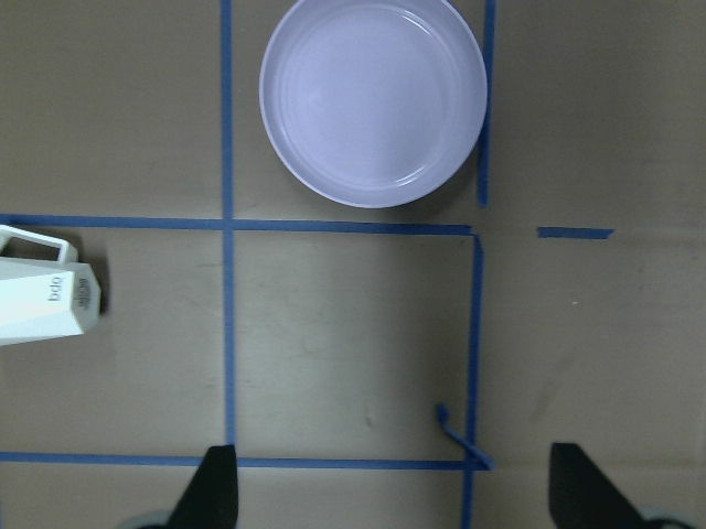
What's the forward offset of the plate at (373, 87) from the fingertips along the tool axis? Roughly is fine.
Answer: 0.33 meters
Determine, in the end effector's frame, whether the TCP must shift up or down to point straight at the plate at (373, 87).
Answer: up
